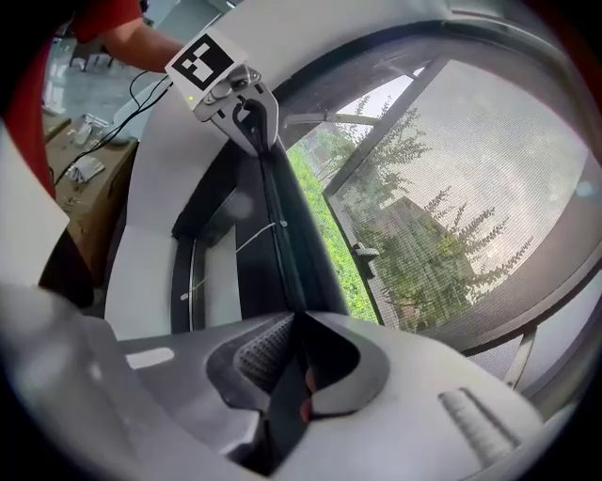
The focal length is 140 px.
point column 301, row 212 distance from lens = 140 millimeters
point column 350, row 162 z-depth = 488 millimeters
lens-to-point column 419, row 237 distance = 318 millimeters
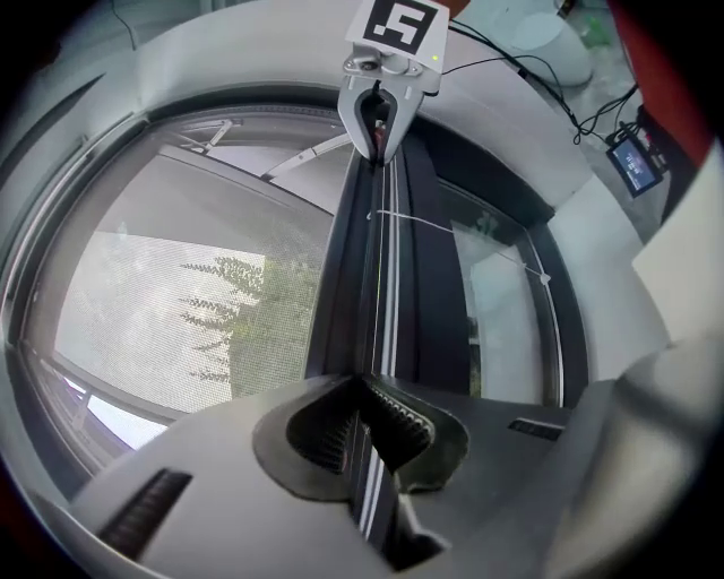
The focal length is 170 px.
point column 490, row 232 distance from lens = 567 millimeters
point column 209, row 346 z-depth = 307 millimeters
lens-to-point column 411, row 360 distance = 129 millimeters
